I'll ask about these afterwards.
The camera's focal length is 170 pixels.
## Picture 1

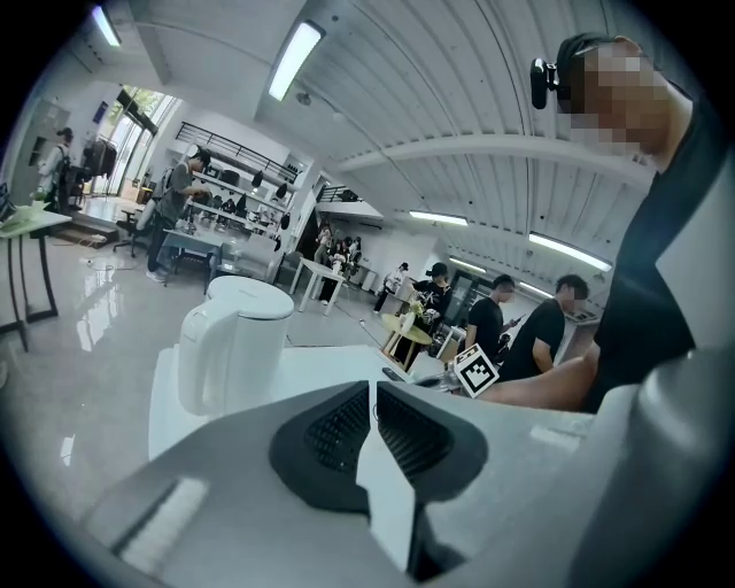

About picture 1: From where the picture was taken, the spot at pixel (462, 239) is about 3.95 metres away.
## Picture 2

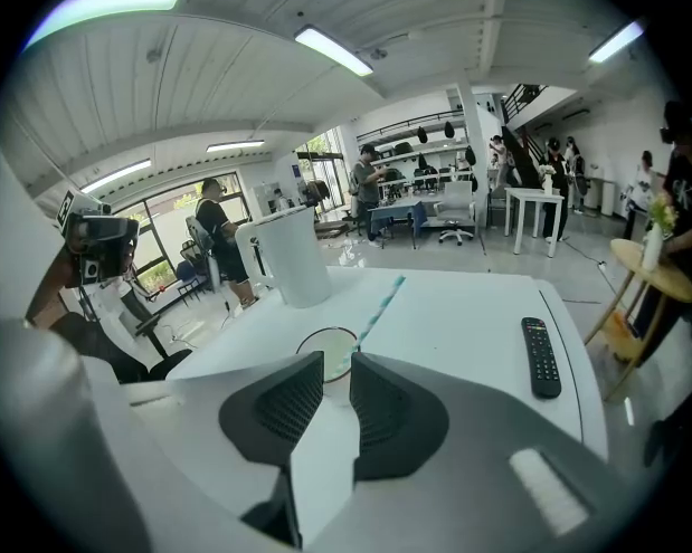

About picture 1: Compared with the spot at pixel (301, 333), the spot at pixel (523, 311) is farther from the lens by 1.80 metres.
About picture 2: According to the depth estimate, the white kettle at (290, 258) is 0.38 metres from the camera.
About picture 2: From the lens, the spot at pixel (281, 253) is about 0.37 metres away.
